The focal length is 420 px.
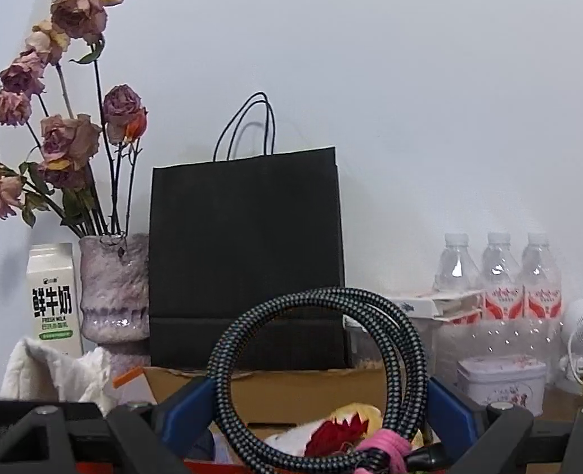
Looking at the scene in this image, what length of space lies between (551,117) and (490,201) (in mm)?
180

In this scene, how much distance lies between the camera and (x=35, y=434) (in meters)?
0.072

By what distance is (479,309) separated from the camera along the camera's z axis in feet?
1.554

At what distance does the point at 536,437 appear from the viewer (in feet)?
0.241

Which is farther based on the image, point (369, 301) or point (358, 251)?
point (358, 251)

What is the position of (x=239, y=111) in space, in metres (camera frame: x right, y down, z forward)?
(-0.082, -0.195, 0.629)

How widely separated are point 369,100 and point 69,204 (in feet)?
1.518

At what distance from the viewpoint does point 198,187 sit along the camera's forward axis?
522mm

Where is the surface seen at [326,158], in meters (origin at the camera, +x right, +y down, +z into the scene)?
(0.039, -0.091, 0.478)

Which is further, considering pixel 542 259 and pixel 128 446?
pixel 542 259

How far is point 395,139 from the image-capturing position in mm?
585

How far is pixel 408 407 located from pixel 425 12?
649mm

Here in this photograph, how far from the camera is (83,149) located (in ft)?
1.541

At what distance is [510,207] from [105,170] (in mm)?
623

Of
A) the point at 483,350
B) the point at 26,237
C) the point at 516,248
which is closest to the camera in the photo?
the point at 483,350

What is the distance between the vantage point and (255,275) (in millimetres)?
496

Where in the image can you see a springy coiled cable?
(319, 385)

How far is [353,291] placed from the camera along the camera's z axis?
157 mm
